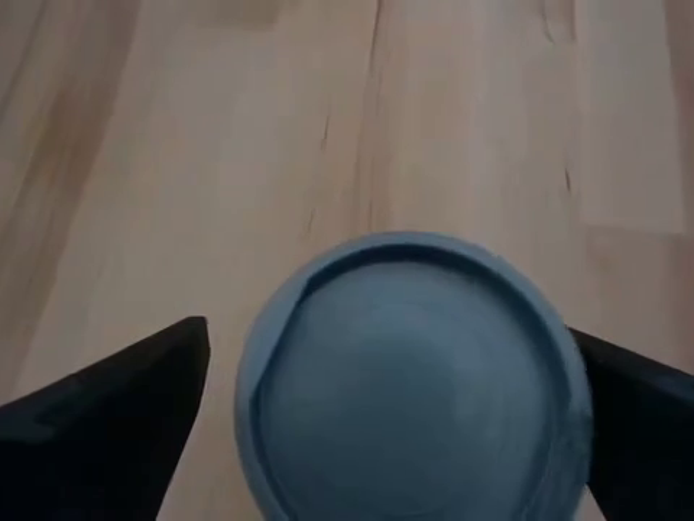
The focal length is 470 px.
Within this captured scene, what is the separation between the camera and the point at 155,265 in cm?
18.2

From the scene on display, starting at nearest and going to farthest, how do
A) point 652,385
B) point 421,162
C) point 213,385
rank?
point 652,385 < point 213,385 < point 421,162

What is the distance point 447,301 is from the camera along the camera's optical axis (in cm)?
9.3

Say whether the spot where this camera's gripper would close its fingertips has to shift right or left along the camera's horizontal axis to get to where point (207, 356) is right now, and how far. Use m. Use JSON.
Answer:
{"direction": "left", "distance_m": 0.040}

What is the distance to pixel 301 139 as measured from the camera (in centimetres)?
20.0

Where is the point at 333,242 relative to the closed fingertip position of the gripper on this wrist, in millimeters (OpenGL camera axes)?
(-14, 27, -75)

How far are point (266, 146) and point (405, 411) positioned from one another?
14.3 cm

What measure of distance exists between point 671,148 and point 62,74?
27.1 centimetres

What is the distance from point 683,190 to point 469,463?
170mm

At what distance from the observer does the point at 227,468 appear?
0.517 feet

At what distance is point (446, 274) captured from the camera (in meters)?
0.094

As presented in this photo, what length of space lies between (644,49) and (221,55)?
0.636 ft

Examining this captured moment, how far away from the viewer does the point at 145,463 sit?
3.05 inches

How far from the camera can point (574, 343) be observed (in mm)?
89

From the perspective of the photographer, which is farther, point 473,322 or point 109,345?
point 109,345

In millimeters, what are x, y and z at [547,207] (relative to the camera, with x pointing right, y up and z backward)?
(80, 21, -189)

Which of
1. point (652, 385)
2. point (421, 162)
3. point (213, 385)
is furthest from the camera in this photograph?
point (421, 162)

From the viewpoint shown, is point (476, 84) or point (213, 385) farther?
point (476, 84)

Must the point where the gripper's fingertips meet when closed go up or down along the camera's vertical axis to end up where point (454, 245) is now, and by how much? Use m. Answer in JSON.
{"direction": "up", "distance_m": 0.023}

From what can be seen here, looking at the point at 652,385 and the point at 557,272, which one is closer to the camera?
the point at 652,385

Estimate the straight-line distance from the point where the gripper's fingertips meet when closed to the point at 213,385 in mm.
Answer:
84

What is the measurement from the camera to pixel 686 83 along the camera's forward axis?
0.209 m

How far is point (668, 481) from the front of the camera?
0.233 ft

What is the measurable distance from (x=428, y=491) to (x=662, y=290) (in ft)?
0.471

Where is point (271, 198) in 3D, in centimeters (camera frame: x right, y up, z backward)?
(-3.1, 2.5, -19.1)

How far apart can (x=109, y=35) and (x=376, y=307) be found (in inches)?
8.26

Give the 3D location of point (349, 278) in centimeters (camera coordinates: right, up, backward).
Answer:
(0.0, -0.4, -9.5)
